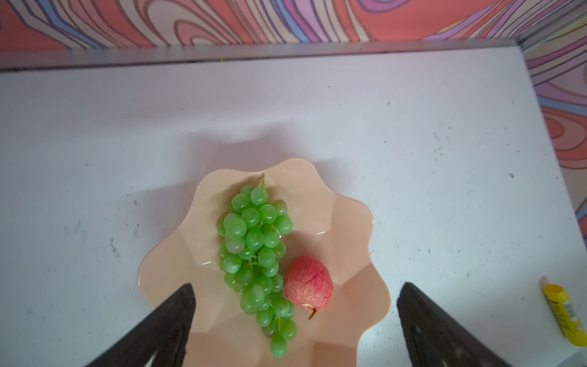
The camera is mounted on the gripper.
claw tip to the small red apple distance (inches): 5.5
claw tip to the fruit bowl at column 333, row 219 distance (inches): 6.9
